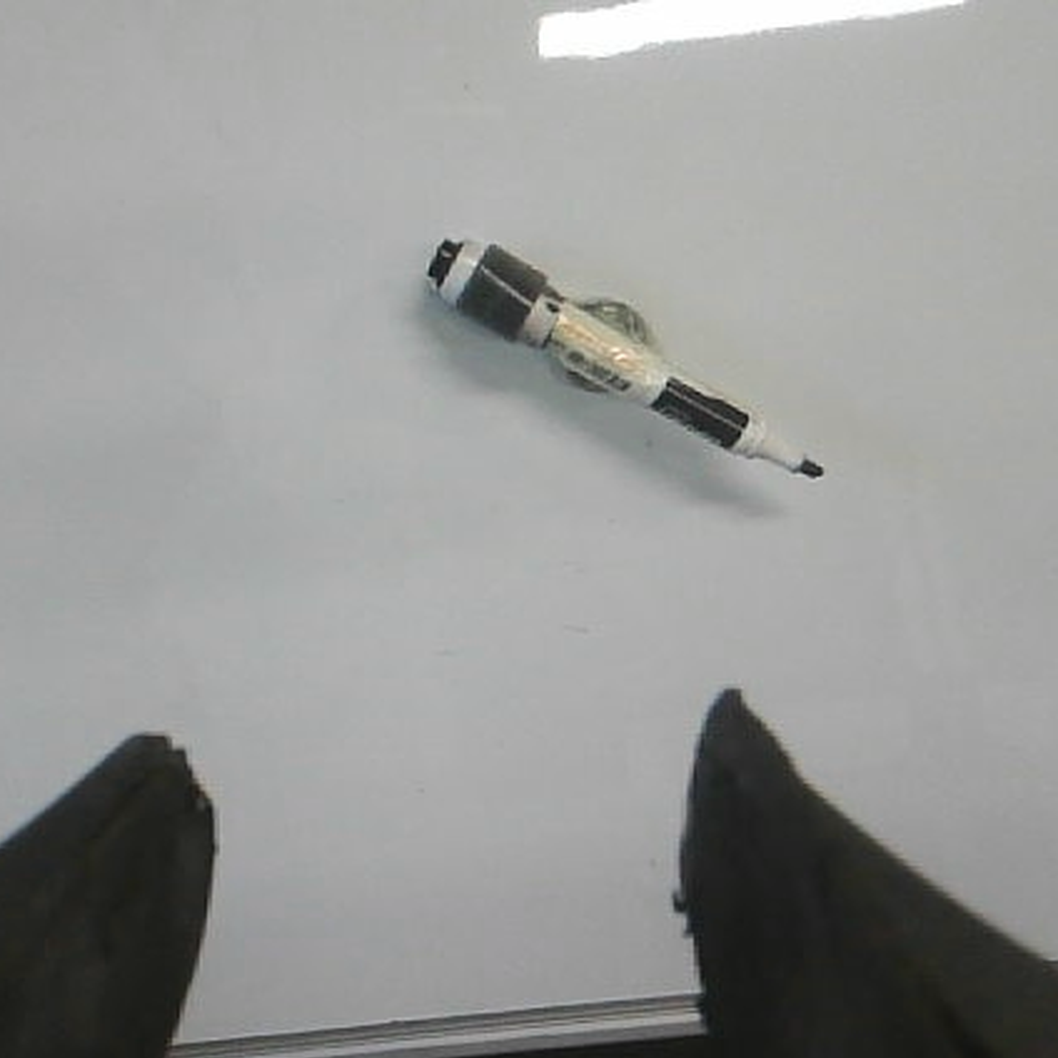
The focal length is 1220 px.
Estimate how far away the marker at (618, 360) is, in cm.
38.0
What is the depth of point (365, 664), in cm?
43.3
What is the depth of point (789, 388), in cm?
40.0
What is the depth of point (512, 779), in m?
0.447
